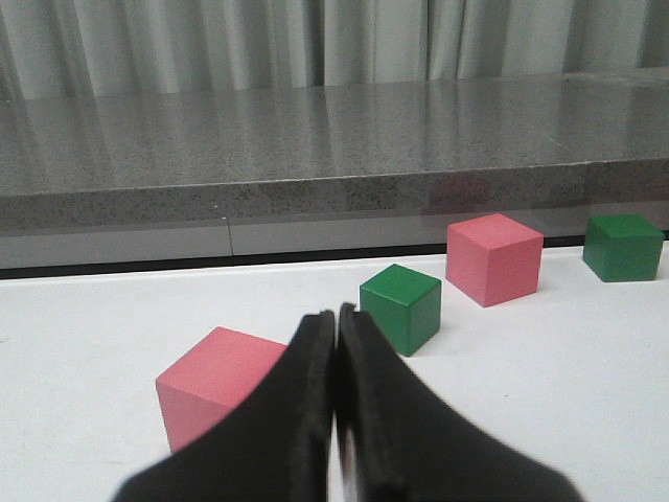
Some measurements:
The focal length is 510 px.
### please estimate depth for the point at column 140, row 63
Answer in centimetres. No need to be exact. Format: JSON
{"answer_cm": 113}

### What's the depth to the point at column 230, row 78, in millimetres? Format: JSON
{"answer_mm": 1132}

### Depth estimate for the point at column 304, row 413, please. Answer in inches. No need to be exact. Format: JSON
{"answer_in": 3}

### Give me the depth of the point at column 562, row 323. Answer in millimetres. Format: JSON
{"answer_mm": 436}

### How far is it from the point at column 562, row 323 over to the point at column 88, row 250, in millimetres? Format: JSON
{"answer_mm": 476}

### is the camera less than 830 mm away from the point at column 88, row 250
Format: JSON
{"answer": true}

